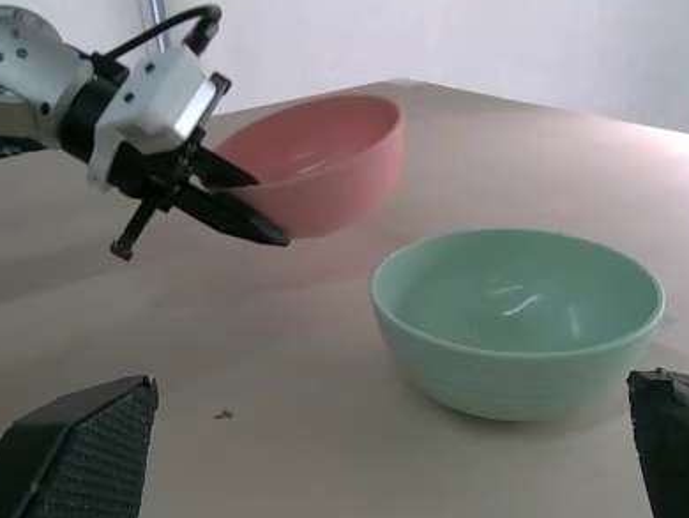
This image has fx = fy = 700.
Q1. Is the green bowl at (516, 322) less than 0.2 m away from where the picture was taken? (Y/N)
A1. N.

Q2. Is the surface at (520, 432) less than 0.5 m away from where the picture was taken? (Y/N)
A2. Y.

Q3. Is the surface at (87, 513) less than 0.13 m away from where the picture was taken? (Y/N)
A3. Y.

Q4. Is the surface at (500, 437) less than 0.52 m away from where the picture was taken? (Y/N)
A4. Y.

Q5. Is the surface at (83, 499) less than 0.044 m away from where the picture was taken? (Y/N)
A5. N.

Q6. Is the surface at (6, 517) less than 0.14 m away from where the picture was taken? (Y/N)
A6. Y.

